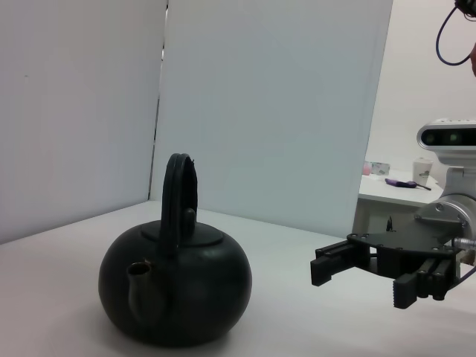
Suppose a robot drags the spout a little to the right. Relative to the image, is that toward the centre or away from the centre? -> toward the centre
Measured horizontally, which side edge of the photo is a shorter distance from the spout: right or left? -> left
